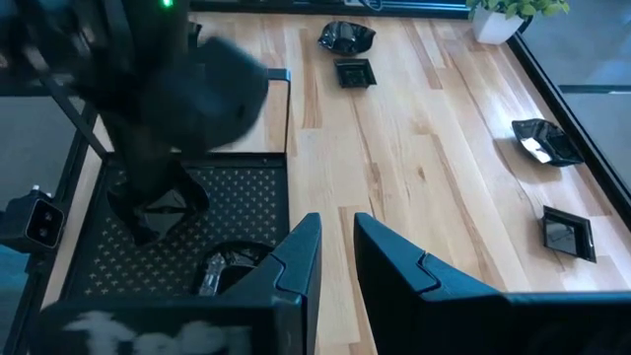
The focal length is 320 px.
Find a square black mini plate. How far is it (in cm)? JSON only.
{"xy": [356, 77], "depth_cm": 52.8}
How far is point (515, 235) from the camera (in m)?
0.419
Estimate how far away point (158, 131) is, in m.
0.171
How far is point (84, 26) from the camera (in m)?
0.157
